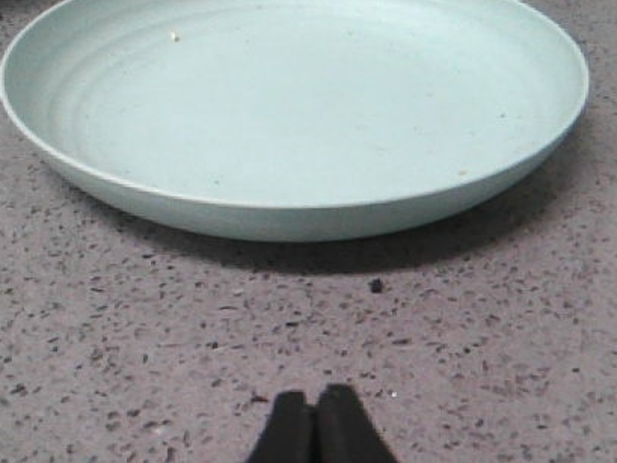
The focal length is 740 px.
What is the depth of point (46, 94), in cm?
26.4
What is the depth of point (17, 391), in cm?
17.4
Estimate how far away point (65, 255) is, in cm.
21.4
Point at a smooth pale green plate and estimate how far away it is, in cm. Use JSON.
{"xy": [293, 95], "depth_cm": 28.6}
